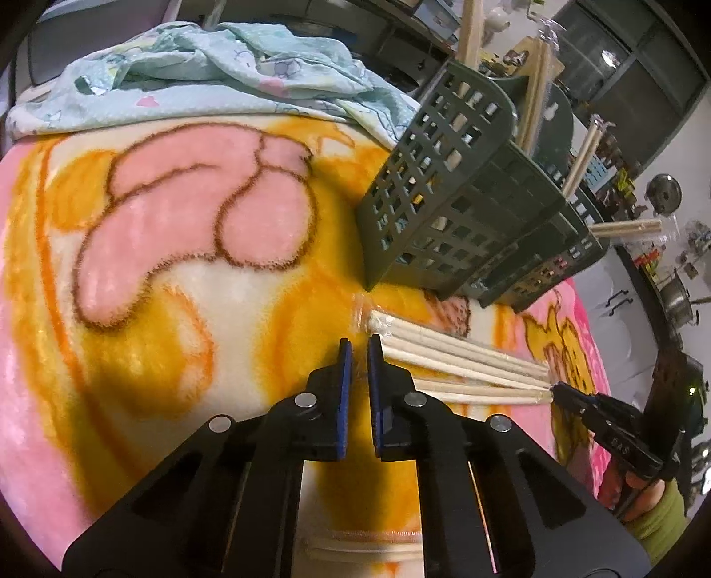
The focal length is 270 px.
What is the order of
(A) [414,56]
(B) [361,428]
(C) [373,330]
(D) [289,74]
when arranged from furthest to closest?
(A) [414,56] → (D) [289,74] → (C) [373,330] → (B) [361,428]

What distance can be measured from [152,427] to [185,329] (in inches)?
1.72

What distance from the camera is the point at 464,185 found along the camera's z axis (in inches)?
3.99

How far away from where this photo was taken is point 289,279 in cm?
13.3

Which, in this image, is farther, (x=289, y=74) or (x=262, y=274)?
(x=289, y=74)

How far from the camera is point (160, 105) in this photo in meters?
0.14

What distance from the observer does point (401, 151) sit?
5.73 inches

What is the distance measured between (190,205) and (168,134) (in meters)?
0.08

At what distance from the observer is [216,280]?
0.372ft

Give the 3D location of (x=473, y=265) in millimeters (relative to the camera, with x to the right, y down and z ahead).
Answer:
(72, -11, 156)

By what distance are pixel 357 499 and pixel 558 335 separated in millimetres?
307

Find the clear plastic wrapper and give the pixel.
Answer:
(361, 311)

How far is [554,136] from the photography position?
0.14m

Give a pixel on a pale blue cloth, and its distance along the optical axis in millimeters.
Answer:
[213,85], 183 millimeters

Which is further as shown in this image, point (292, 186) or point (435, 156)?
point (292, 186)

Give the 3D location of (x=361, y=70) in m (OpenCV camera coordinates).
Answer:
(0.008, -0.265, 0.265)

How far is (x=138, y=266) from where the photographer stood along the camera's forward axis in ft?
0.31

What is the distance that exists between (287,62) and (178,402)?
307mm

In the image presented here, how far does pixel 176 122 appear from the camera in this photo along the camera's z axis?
14.8 cm

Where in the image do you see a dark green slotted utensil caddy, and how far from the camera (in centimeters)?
[458, 214], 11.7 centimeters
